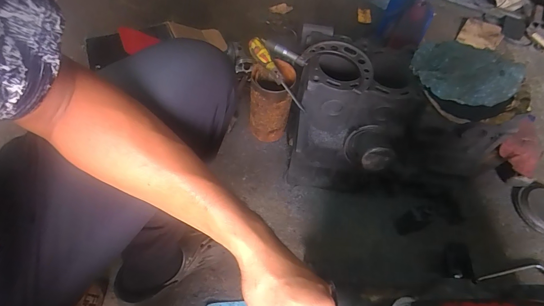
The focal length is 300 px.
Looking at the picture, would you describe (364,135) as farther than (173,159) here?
Yes

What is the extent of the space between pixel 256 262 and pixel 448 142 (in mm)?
528

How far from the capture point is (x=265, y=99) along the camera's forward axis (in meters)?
0.65

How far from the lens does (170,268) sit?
0.55 m

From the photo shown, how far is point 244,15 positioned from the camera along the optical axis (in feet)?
3.47

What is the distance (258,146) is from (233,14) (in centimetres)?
55.9

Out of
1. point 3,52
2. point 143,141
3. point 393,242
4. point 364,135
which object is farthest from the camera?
point 393,242

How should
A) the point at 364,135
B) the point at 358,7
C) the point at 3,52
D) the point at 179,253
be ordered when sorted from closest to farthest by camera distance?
the point at 3,52 < the point at 179,253 < the point at 364,135 < the point at 358,7

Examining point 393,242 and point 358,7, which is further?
point 358,7

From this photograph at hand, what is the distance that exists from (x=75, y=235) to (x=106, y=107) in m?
0.17

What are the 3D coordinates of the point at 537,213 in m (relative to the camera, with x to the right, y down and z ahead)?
(0.629, 0.143, 0.720)

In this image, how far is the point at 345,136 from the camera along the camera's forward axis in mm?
638

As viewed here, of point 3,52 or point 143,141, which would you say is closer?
point 3,52

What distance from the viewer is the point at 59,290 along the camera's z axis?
34.2 cm

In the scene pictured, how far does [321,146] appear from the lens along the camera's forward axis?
648mm

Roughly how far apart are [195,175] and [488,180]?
781 millimetres

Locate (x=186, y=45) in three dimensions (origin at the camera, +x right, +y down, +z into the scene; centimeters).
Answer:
(-10.1, -12.7, 35.9)

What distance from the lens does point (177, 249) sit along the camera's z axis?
53.7 cm

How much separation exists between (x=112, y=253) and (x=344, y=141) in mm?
459

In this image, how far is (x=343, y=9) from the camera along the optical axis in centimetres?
108.5

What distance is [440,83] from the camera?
54.0cm

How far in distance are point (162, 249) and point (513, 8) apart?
4.588ft

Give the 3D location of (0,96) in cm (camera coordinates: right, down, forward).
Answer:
(-18.2, -3.8, 20.4)
